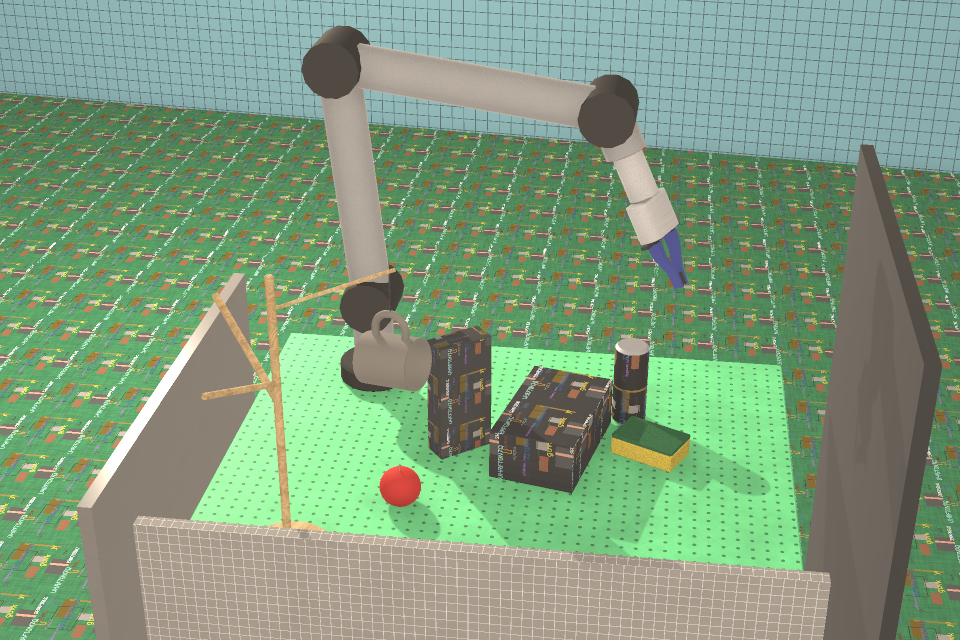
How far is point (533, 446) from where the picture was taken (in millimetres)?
2083

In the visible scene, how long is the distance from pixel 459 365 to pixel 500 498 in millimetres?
205

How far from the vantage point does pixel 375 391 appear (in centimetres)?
235.7

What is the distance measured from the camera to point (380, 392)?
7.731 ft

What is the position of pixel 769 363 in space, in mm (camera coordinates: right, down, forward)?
(754, 113, 3734)

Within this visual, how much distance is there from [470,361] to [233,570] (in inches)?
19.24

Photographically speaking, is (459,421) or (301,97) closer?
(459,421)

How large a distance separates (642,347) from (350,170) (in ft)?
1.727

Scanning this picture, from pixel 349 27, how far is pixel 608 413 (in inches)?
28.20

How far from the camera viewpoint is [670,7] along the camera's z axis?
491.8 cm

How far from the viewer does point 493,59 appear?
515.1 centimetres

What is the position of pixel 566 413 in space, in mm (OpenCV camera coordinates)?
(129, 140, 2144)

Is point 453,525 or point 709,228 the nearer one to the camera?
point 453,525

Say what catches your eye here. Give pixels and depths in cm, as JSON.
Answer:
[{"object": "can", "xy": [630, 379], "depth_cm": 222.1}]

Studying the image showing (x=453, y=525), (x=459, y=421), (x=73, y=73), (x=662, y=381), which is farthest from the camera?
(x=73, y=73)

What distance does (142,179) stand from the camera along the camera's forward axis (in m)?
4.872

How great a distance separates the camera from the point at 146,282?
4.155 m

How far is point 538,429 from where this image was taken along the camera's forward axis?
2.103m
